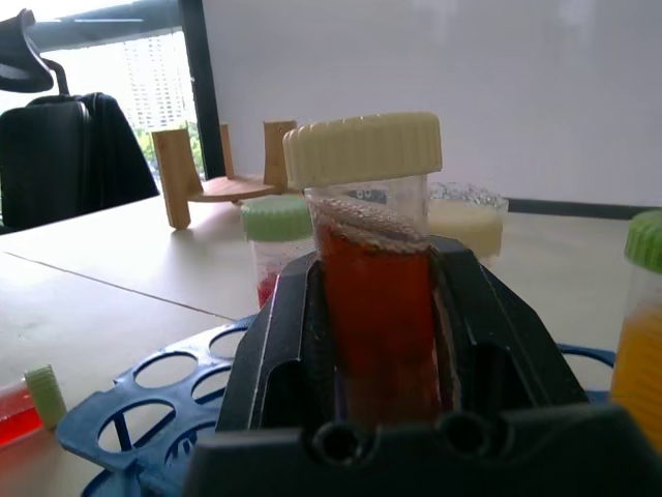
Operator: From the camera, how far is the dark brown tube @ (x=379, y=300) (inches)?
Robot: 3.1 in
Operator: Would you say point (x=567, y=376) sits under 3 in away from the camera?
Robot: yes
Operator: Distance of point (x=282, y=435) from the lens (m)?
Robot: 0.060 m
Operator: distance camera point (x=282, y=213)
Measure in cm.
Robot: 16.2 cm
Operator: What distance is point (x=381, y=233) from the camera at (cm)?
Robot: 7.7 cm
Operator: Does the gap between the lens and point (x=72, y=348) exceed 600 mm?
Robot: no
